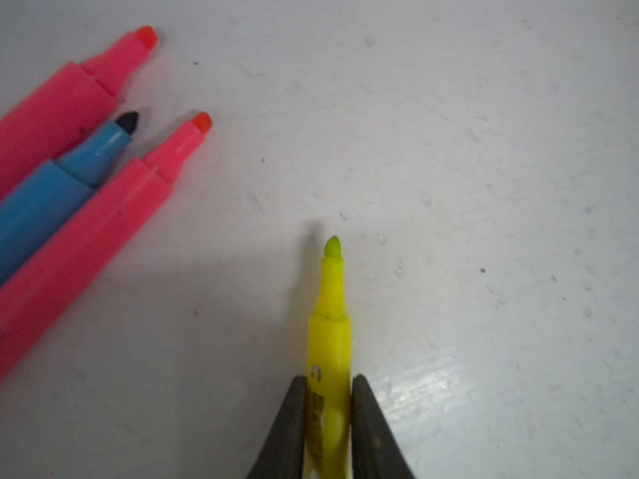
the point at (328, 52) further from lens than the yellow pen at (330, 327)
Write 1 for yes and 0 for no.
1
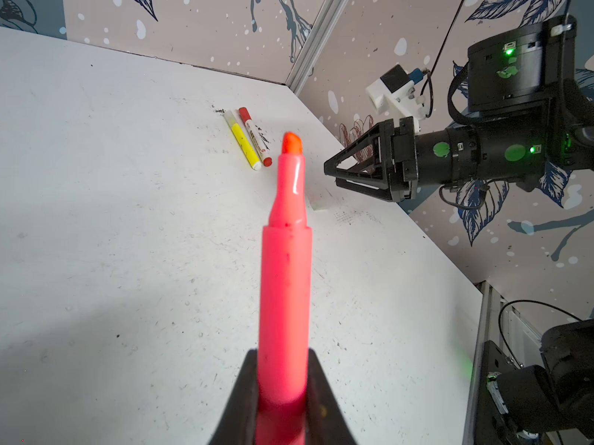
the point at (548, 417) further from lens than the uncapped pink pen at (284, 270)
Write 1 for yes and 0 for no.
1
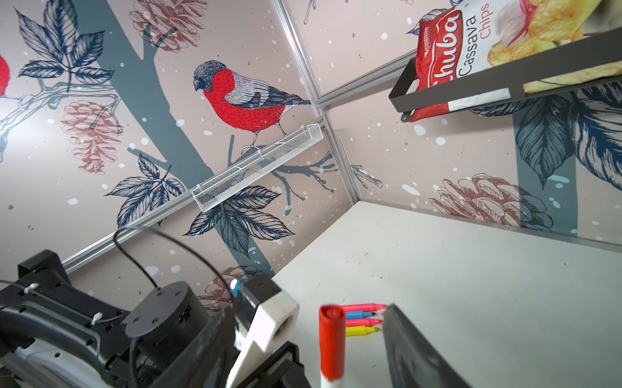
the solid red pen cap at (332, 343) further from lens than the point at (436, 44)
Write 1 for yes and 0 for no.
0
